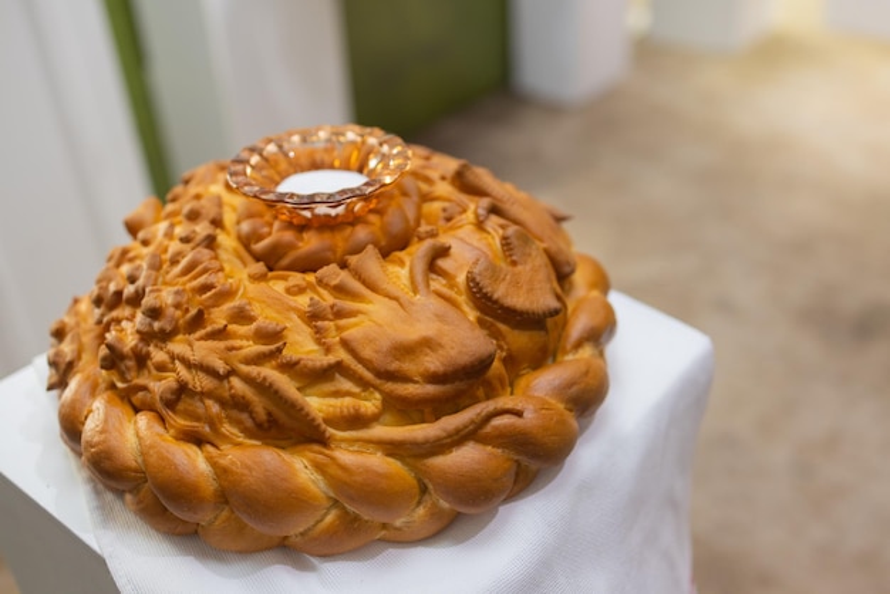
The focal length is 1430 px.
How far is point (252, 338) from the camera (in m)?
0.617
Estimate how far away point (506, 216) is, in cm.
68.5
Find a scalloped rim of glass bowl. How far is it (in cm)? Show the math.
Pixel: (320, 155)
Edge pixels: (228, 178), (410, 161)
Apparent size = √((410 − 228)² + (178 − 161)²) = 183 px
Physical size ≈ 9.0 cm
Depth = focal length × physical size / apparent size = 1430 × 9.0 / 183 = 70.3 cm
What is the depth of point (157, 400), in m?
0.621
